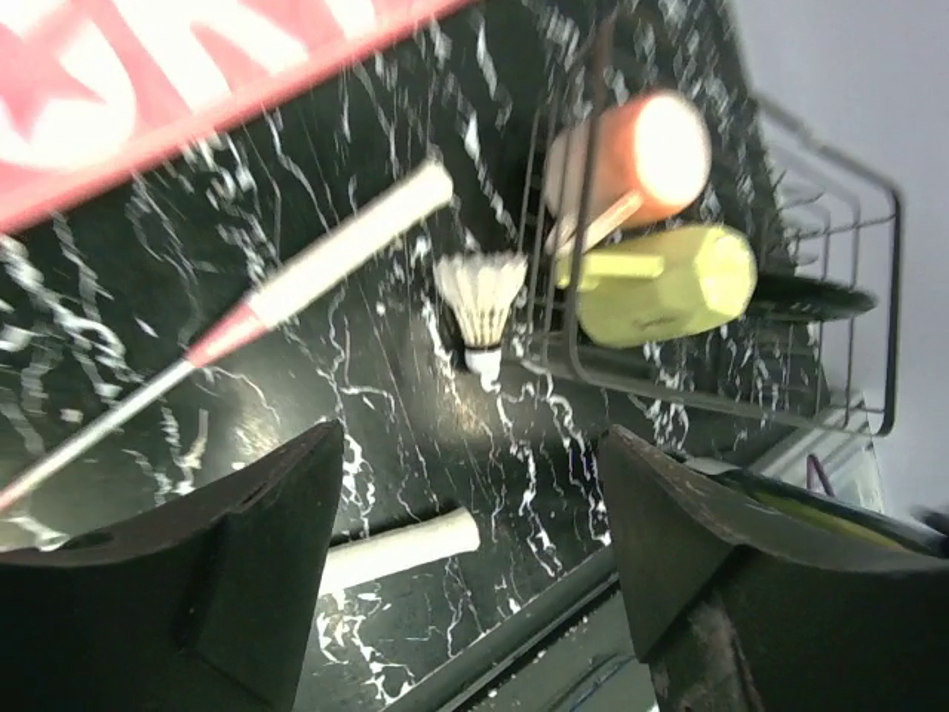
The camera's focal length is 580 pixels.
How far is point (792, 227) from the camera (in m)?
0.67
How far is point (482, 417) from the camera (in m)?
0.44
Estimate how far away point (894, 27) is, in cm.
57.3
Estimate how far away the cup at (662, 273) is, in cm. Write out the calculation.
Real span: about 7.6 cm
Edges: (653, 234), (677, 338)
Span in the image = sqrt((677 - 653)^2 + (338 - 234)^2) = 107 px
Distance from the camera = focal length * real span / span in the image = 580 * 7.6 / 107 = 41.2 cm
